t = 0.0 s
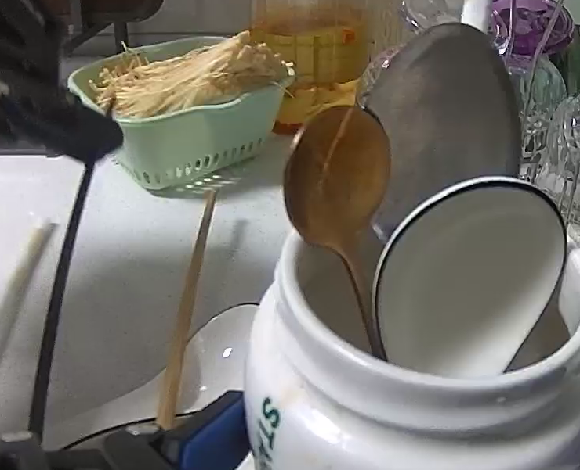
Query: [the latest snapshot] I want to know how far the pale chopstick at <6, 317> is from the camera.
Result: Roughly 0.290 metres.
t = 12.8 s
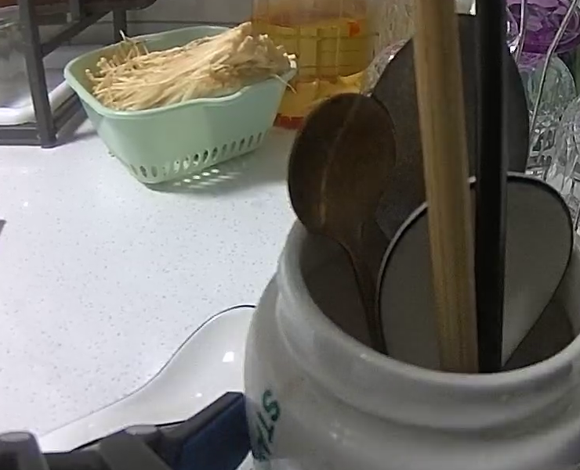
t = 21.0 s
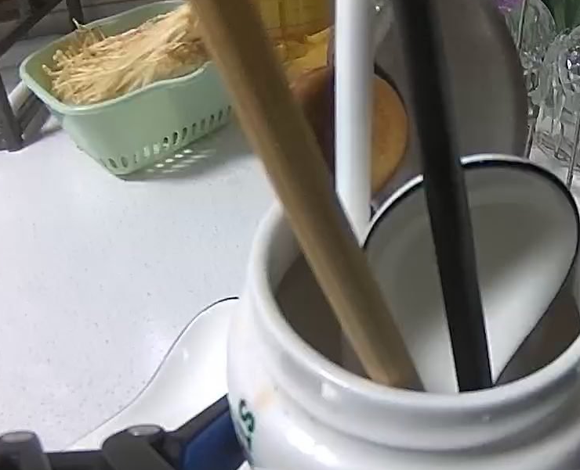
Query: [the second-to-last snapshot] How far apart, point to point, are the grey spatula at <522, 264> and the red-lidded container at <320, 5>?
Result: roughly 0.340 metres
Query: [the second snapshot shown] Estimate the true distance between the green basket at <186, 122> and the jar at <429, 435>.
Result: Approximately 0.284 metres.
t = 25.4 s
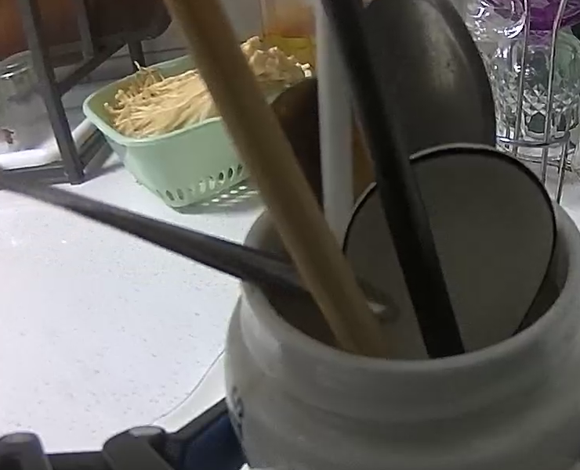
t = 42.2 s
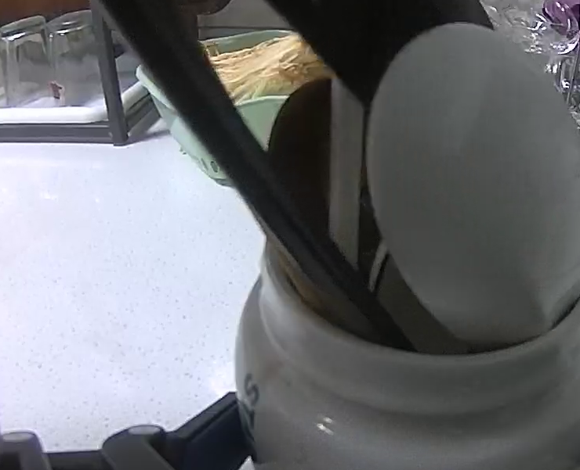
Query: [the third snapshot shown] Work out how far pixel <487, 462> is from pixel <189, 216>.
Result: Around 0.261 metres.
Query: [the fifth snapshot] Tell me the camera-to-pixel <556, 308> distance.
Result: Approximately 0.078 metres.
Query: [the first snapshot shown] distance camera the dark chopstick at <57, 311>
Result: Estimated at 0.293 metres.
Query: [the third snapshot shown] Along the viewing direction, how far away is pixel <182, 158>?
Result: That's 0.366 metres.
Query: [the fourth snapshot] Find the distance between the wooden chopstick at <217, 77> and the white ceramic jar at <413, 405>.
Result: Best guess: 0.052 metres.
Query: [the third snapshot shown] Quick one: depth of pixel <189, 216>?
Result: Close to 0.320 metres.
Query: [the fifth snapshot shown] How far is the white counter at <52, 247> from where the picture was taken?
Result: It's 0.344 metres away.
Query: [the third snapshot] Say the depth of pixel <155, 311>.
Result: Looks like 0.270 metres.
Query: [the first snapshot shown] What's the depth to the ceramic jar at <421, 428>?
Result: The ceramic jar at <421, 428> sits about 0.086 metres away.
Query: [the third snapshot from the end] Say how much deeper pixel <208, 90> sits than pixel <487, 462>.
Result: It's 0.257 metres deeper.
